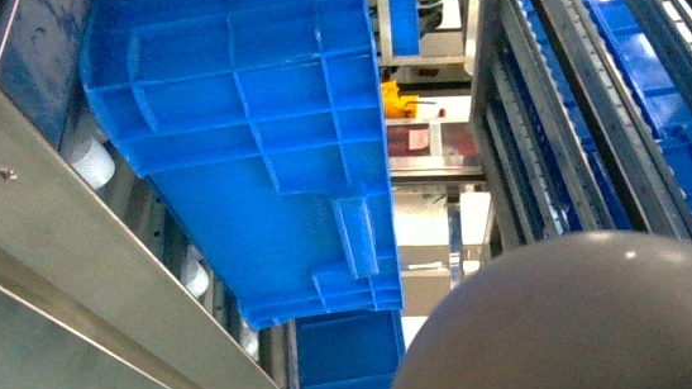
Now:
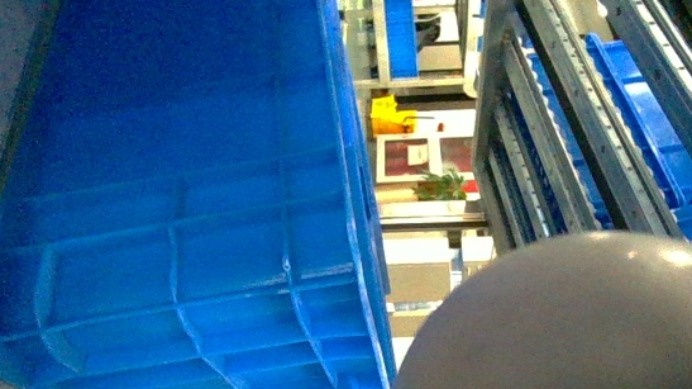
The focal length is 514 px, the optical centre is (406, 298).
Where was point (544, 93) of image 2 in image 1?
[538, 40]
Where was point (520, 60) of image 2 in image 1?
[516, 11]
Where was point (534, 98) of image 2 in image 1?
[528, 45]
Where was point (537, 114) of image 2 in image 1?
[531, 61]
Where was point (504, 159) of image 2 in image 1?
[500, 111]
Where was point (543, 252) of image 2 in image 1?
on the gripper
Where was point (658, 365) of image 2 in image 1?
on the gripper
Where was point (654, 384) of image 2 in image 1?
on the gripper
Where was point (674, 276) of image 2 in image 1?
on the gripper
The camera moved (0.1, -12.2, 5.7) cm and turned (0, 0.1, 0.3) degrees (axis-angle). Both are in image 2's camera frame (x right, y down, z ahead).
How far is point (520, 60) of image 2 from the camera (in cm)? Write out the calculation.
Same point in image 1: (516, 11)
Lens distortion: small
Corrected for the turn = (516, 11) rotated by (0, -0.1, -0.3) degrees = (514, 11)
Disparity in y = 11 - 60 = -49 px
Pixels from centre = 11 - 298 = -287 px
Depth = (focal length * move down - pixels from centre * move ahead) / disparity = (514 * (-12.2) - (-287) * 5.7) / (-49) = (-6270.8 - (-1635.9)) / (-49) = -4634.9 / (-49) = 94.6 cm
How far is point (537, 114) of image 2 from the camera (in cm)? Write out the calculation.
Same point in image 1: (531, 61)
Lens distortion: small
Corrected for the turn = (531, 61) rotated by (0, -0.1, -0.3) degrees = (529, 60)
Disparity in y = 60 - 114 = -54 px
Pixels from centre = 60 - 298 = -238 px
Depth = (focal length * move down - pixels from centre * move ahead) / disparity = (514 * (-12.2) - (-238) * 5.7) / (-54) = (-6270.8 - (-1356.6)) / (-54) = -4914.2 / (-54) = 91.0 cm
